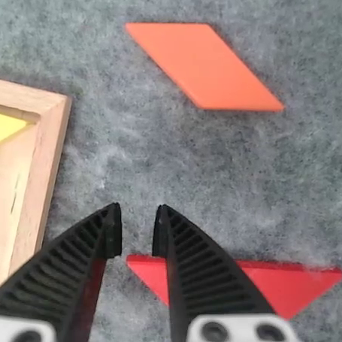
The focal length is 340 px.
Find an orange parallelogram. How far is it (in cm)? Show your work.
Pixel: (204, 65)
Opposite edges: (180, 89), (227, 44)
Span in pixels = sqrt((227 - 180)^2 + (89 - 44)^2) = 65 px
Actual span: about 2.6 cm
Depth = focal length * actual span / span in pixels = 340 * 2.6 / 65 = 13.6 cm
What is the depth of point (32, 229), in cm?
15.4
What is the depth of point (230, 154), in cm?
15.3
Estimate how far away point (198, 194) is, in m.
0.156
